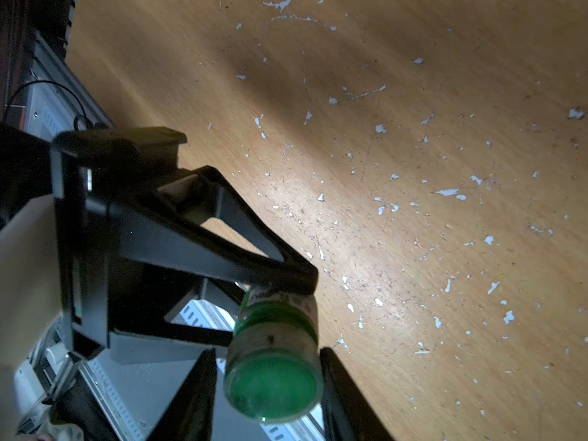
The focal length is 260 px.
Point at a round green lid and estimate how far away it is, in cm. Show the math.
Position in the image: (274, 388)
Edge pixels: (225, 383), (320, 389)
Apparent span = √((320 - 225)² + (389 - 383)²) = 95 px
True span ≈ 2.9 cm
Depth = focal length · true span / apparent span = 260 · 2.9 / 95 = 7.9 cm
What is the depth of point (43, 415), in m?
0.81
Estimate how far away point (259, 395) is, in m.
0.08
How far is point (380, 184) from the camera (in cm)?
23.6
